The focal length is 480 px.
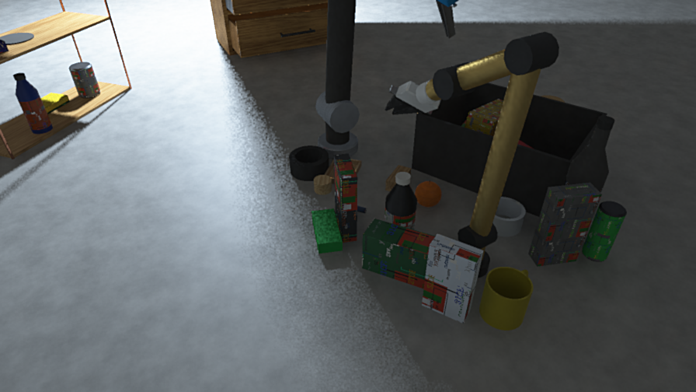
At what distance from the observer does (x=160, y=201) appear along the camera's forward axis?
1.238m

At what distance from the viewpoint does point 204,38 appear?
88.51 inches

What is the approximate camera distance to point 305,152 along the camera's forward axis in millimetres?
1361

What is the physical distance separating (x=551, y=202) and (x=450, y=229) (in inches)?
9.99

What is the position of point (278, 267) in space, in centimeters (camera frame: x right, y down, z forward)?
(-15.2, 15.7, 104.6)

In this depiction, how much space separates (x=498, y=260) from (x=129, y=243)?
842 mm

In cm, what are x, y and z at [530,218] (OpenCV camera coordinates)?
(44.7, 5.6, 117.7)

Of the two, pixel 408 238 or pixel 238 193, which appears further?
pixel 238 193

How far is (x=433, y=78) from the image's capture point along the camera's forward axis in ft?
2.824

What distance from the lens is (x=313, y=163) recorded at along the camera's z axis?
4.239 ft

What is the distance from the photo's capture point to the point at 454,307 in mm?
913

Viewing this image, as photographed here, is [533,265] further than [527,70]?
Yes

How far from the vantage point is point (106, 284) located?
3.313 ft

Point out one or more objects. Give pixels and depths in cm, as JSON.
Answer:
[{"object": "box", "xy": [396, 252], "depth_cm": 97.1}, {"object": "can", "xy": [603, 231], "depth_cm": 100.5}]

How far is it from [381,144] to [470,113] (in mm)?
331

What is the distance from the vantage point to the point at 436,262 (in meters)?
0.876

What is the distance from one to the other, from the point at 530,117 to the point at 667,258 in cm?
51.5

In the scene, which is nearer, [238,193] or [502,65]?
[502,65]
